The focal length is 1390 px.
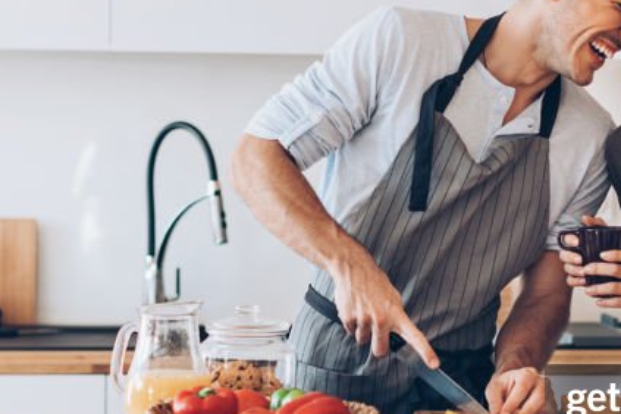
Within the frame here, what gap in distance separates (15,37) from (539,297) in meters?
1.42

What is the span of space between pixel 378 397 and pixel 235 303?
46.5 inches

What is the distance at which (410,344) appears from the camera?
2211 millimetres

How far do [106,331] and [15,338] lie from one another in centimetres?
27

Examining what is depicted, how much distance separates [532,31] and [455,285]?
1.54 feet

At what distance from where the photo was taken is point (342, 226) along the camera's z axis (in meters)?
2.54

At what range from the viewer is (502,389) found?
206 centimetres

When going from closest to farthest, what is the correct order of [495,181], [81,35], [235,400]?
[235,400], [495,181], [81,35]

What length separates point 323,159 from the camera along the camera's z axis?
279 centimetres

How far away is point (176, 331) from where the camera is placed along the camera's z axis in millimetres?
1888

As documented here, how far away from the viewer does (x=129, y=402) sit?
6.18ft

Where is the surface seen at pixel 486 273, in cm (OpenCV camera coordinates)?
(31, 12, 246)

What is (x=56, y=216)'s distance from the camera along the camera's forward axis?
3.63m

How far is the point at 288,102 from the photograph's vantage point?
253cm

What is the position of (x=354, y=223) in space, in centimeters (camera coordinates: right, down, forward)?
(8, 3, 253)

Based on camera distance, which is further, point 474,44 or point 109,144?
point 109,144

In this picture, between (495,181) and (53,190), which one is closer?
(495,181)

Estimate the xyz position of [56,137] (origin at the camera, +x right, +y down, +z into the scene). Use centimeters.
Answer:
(-65, -18, 363)

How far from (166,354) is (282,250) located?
175 centimetres

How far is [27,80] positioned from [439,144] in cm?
153

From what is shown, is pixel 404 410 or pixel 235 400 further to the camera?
pixel 404 410

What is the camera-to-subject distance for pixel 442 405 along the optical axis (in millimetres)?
2402

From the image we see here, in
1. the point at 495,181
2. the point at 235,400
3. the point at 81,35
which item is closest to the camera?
the point at 235,400
